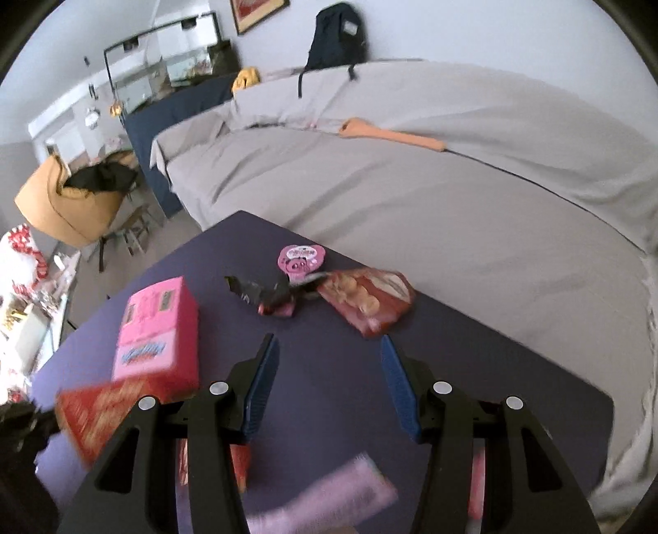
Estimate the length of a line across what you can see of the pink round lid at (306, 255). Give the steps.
True span ~ 5.2 cm
Opposite edges: (282, 271), (321, 246)
Apparent span = sqrt((321 - 282)**2 + (271 - 246)**2) = 46 px
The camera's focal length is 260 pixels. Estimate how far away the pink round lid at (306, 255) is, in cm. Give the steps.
Distance from the camera = focal length * true span / apparent span = 260 * 5.2 / 46 = 29.4 cm
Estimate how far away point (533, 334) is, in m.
0.211
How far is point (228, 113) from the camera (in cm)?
140.5
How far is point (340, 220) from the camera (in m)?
0.404
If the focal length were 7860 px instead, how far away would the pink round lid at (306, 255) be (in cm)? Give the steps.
Distance from the camera = focal length * true span / apparent span = 7860 * 5.2 / 46 = 888.5 cm
